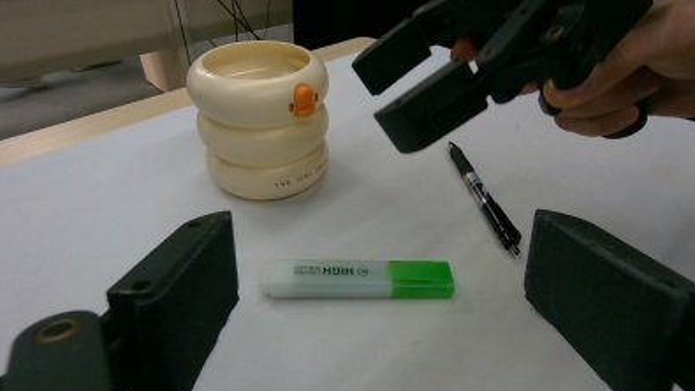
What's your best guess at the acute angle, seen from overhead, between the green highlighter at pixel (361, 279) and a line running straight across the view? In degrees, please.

roughly 0 deg

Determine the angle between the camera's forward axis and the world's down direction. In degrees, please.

roughly 51 deg

